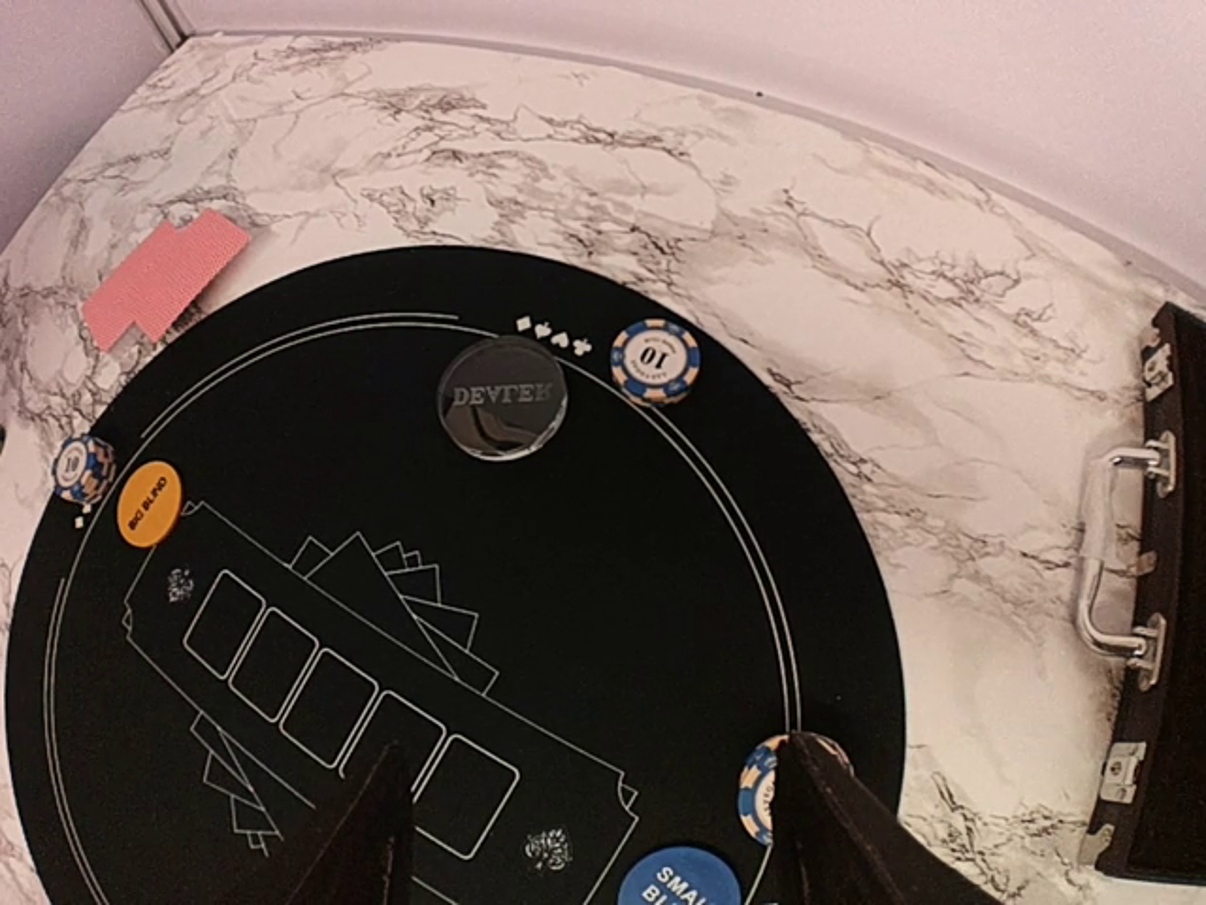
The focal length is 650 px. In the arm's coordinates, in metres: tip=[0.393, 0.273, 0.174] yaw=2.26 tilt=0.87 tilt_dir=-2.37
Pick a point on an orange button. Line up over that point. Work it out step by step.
Orange button: pixel (153, 494)
Spot straight below the gripper: (628, 739)
Offset right in the image ≈ -0.254 m
Offset up in the image ≈ 0.108 m
Image right, in the arm's axes = (cos(yaw), sin(yaw)) = (cos(2.26), sin(2.26)) = (-0.636, 0.772)
Image up, in the arm's axes = (-sin(yaw), cos(yaw)) = (-0.772, -0.636)
Move = offset right × image right + offset up × image up = -0.254 × (-0.636, 0.772) + 0.108 × (-0.772, -0.636) = (0.078, -0.265) m
Goal = tip + move = (0.393, 0.273) + (0.078, -0.265) = (0.471, 0.008) m
Length of the move = √(0.078² + (-0.265)²) = 0.276 m
Lined up before moving (within 0.02 m)? 0.276 ≥ 0.02, so no
